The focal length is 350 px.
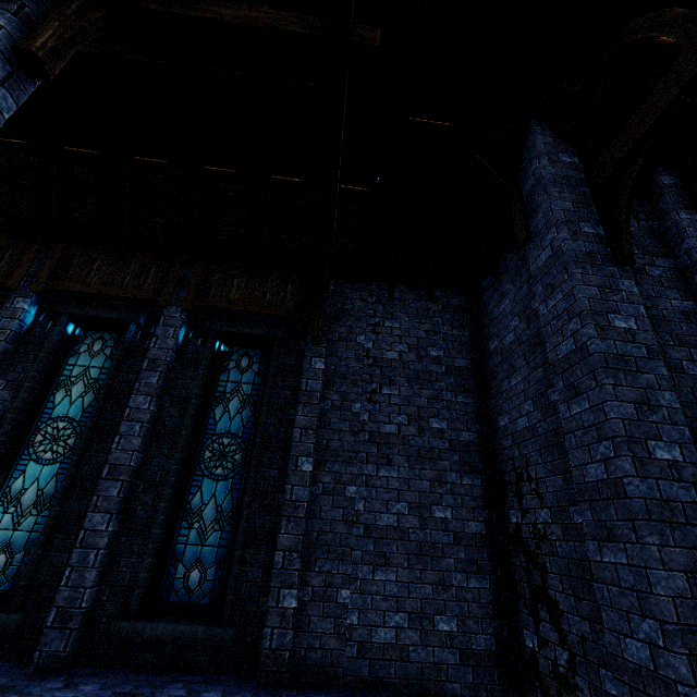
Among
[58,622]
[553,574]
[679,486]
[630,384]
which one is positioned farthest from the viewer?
[58,622]

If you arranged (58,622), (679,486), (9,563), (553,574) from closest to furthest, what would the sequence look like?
(679,486) < (553,574) < (58,622) < (9,563)

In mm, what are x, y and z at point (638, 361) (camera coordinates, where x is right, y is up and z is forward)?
(3224, -139, 3871)

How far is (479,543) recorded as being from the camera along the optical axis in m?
5.88

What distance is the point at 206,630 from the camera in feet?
16.6

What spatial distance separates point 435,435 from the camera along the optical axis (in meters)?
6.64

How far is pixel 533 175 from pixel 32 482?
32.4ft

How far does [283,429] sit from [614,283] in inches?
220

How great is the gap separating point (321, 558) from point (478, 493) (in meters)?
2.93

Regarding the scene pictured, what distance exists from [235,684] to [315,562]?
1735mm

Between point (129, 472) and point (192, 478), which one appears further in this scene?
point (192, 478)

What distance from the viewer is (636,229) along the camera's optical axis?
5.29 m

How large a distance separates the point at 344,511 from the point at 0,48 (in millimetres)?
6723

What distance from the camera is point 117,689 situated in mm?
4336

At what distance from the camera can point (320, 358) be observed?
704 cm

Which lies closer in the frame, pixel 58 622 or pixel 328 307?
pixel 58 622

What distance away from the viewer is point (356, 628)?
5207 millimetres

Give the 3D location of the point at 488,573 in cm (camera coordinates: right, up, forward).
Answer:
(229, -368, 570)

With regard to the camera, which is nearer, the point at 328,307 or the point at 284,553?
the point at 284,553

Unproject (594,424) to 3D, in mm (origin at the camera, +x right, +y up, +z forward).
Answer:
(2665, -821, 3781)

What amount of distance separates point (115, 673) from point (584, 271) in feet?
26.9

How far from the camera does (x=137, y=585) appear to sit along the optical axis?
17.2 ft

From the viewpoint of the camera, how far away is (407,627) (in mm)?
5273
